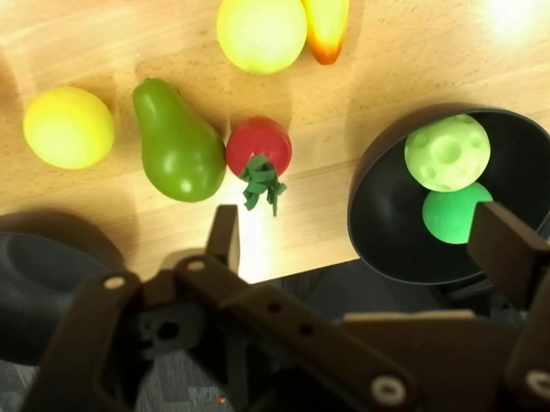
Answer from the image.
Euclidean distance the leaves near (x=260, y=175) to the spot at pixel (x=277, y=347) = 22 cm
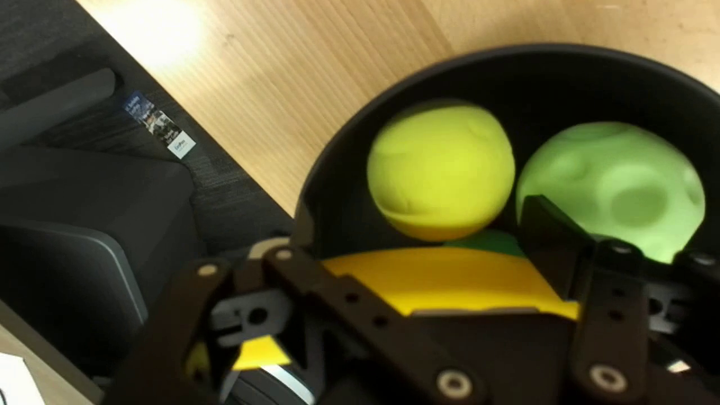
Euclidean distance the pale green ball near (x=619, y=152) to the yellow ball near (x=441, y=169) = 6 cm
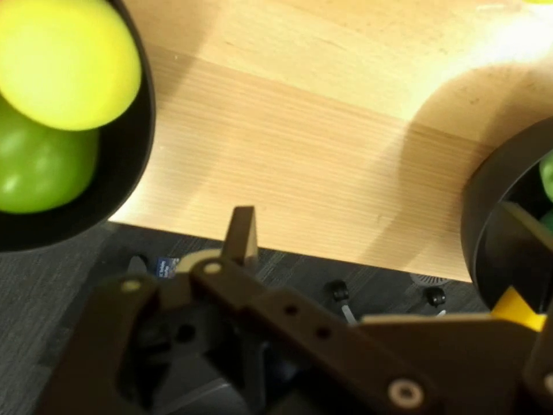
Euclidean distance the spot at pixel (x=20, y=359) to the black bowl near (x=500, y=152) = 144 cm
